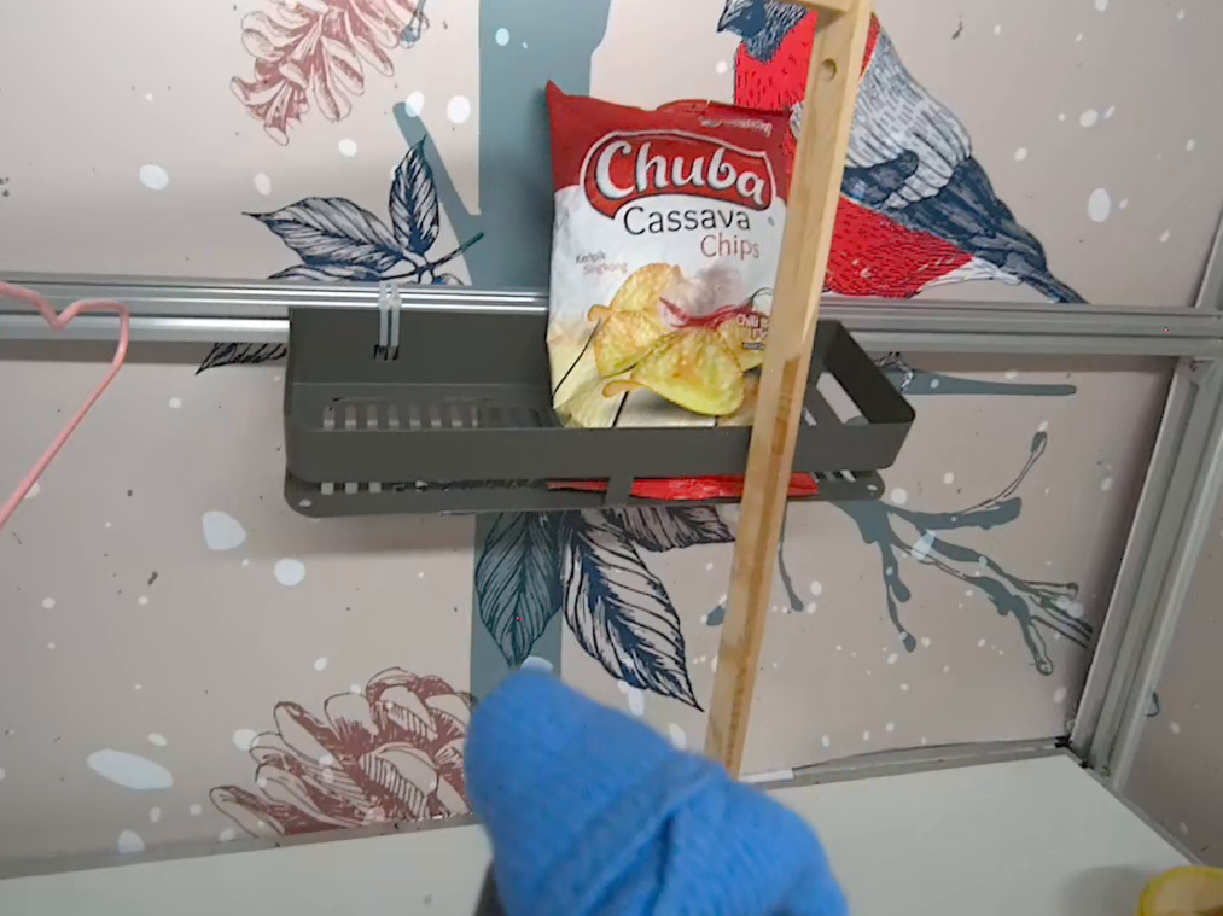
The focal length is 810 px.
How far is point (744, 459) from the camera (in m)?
0.50
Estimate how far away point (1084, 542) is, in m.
0.83
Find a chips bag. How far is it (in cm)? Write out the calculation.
Pixel: (671, 185)
Opposite edges: (669, 105), (669, 424)
Apparent span = 424 - 105 = 319 px
Physical span ≈ 21.7 cm
Depth = focal length * physical span / apparent span = 810 * 21.7 / 319 = 55.1 cm
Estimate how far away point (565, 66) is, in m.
0.59
